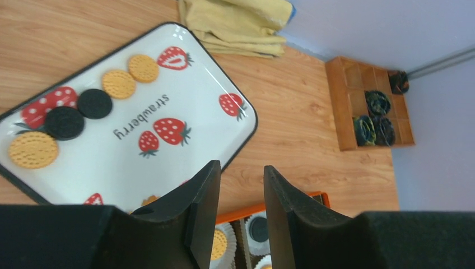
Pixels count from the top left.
Query: Where is the cookie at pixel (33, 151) located with respect to the camera? Answer as x, y, z in cm, with axes x right, y down, z forward.
Result: [-26.4, 1.8, 30.3]
